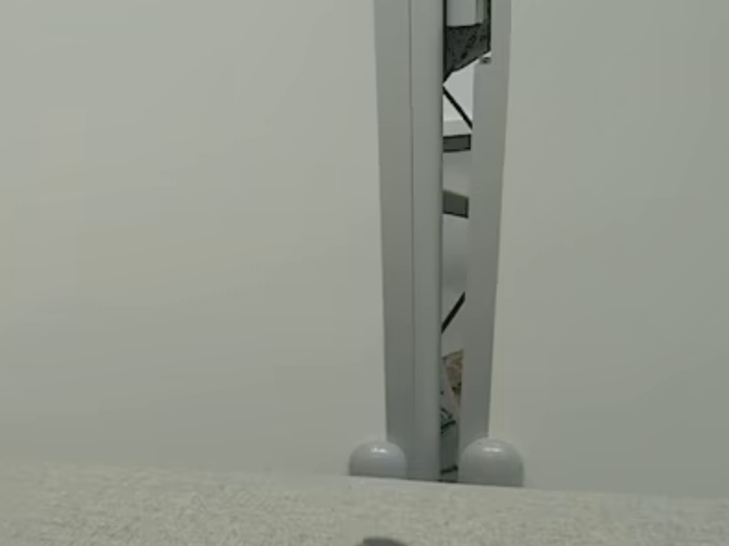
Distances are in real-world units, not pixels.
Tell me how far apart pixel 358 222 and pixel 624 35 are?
16.6cm

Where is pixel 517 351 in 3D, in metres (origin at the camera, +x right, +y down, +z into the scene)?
(0.091, 0.051, 0.599)

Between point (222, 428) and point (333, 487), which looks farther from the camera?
point (222, 428)

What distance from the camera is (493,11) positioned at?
0.54 metres

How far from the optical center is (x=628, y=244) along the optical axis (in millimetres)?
568

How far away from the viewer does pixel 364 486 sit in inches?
13.05

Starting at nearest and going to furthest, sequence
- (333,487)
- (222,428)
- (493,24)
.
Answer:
1. (333,487)
2. (493,24)
3. (222,428)

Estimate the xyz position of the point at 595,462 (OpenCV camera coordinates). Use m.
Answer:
(0.144, 0.122, 0.617)

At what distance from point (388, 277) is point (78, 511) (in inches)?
12.45

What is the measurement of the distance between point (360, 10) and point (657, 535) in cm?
34.4

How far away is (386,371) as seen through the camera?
60.5 centimetres

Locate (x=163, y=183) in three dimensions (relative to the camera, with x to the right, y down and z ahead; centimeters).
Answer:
(-12.6, -5.6, 57.8)

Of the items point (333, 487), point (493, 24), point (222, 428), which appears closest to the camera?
point (333, 487)

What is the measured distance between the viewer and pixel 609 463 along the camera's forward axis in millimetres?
615

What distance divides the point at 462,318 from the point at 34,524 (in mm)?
353

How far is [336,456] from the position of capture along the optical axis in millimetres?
628

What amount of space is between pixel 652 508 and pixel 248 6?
35.9 centimetres

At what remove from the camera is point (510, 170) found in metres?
0.56

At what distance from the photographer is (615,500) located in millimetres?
311

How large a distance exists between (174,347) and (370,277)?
14.0 cm

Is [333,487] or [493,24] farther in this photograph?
[493,24]

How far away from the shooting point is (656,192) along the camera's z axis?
0.56 m
